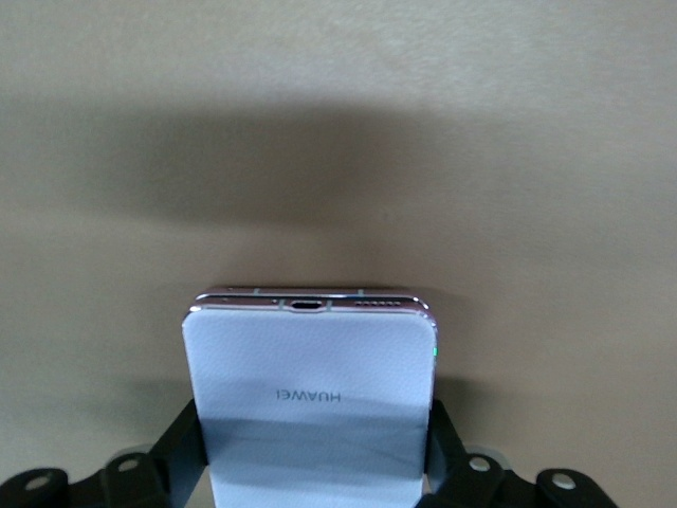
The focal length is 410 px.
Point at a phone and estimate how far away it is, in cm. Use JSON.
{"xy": [311, 380], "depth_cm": 12.1}
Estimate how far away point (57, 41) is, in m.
0.10
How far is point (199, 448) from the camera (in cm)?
13.7
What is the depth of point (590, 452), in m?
0.15
